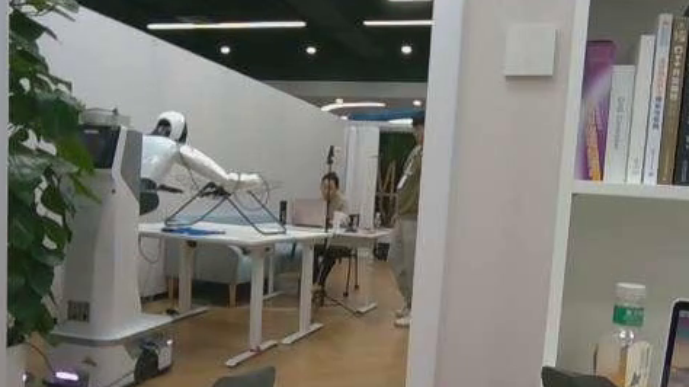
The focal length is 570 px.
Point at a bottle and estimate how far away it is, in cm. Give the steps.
Location: (621, 354)
Edges: (599, 341), (644, 341)
Size in pixels = 644 − 599 = 45 px
Actual size ≈ 5.9 cm
Distance = focal length × actual size / size in pixels = 570 × 5.9 / 45 = 74.7 cm
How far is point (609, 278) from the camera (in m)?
1.006
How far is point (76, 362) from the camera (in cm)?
263.6
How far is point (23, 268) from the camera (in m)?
2.001
